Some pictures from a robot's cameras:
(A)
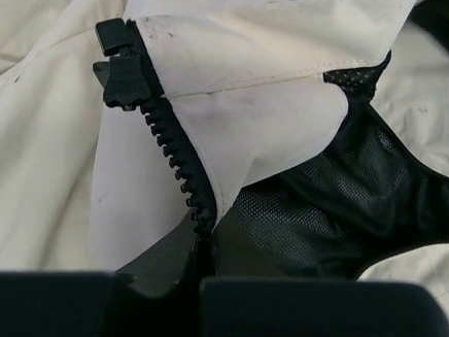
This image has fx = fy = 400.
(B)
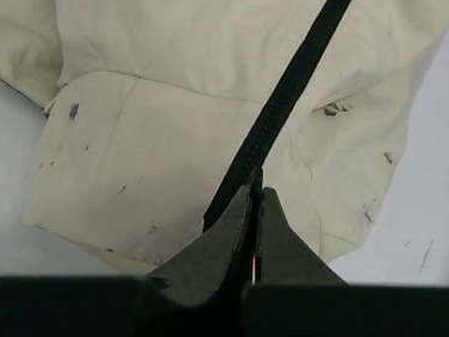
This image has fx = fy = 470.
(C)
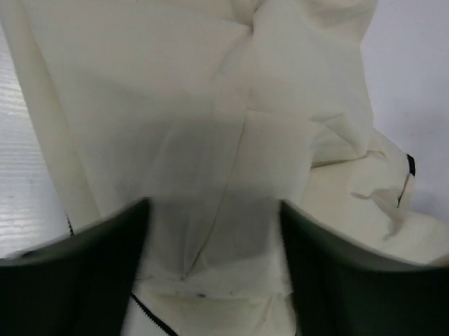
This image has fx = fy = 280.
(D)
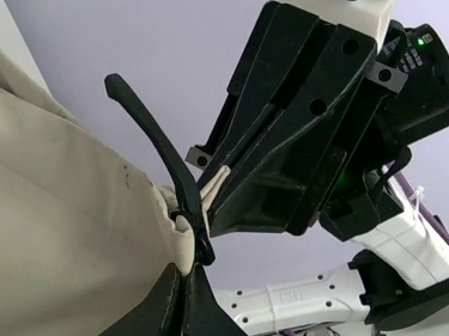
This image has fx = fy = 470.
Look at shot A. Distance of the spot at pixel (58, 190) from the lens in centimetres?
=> 29.4 centimeters or so.
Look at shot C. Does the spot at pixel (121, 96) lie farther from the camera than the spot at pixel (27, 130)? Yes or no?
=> No.
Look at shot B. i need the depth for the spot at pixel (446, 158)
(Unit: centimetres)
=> That's 61.1 centimeters.
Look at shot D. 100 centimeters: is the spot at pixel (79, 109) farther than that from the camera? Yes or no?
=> No.
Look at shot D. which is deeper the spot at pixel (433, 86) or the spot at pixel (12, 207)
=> The spot at pixel (433, 86) is the more distant one.
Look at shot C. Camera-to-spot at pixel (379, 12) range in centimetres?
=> The camera is 34.9 centimeters from the spot at pixel (379, 12).
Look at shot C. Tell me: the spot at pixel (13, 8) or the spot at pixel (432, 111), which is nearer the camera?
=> I'd say the spot at pixel (13, 8).
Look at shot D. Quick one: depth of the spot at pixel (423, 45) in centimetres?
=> That's 28.9 centimeters.
